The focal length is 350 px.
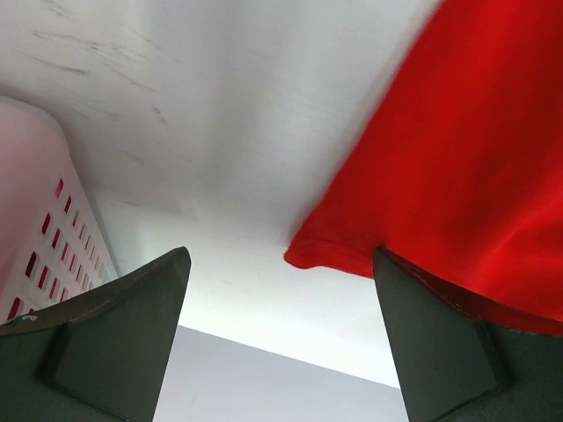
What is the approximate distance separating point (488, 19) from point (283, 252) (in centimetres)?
12.9

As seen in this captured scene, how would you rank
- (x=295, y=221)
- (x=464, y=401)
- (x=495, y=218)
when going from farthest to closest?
(x=295, y=221) > (x=495, y=218) > (x=464, y=401)

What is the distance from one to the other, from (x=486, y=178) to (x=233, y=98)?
8.5 centimetres

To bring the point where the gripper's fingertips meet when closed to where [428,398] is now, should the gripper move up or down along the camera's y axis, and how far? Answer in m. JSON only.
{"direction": "down", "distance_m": 0.032}

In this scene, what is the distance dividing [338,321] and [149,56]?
0.675 feet

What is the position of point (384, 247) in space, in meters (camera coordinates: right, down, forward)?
(0.044, 0.013, 0.149)

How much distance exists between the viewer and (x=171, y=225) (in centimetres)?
17.7

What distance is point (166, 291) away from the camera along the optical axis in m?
0.120

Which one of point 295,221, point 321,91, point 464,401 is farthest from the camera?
point 295,221

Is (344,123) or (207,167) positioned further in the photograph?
(207,167)

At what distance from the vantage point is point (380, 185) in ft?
0.403

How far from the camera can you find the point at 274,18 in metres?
0.083

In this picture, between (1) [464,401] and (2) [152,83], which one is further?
(2) [152,83]

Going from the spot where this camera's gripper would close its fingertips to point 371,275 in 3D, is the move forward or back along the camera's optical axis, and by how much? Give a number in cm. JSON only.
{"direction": "forward", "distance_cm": 2.7}

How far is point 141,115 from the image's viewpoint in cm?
11.8

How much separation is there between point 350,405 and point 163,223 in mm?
358

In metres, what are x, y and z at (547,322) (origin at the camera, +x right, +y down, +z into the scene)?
(0.056, 0.022, 0.072)

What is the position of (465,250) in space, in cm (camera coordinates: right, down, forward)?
(7.4, 1.3, 13.8)

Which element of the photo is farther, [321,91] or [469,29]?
[321,91]

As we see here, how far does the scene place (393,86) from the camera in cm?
9.2

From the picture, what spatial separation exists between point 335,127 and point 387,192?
3.4 centimetres

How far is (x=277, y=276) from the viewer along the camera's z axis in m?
0.204

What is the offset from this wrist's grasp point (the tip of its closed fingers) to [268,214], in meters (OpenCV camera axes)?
(-0.005, -0.018, 0.003)

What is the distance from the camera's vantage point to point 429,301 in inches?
3.58

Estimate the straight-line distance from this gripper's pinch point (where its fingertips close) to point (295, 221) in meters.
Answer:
0.017

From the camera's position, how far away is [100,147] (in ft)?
0.446

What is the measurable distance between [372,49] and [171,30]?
0.053 meters
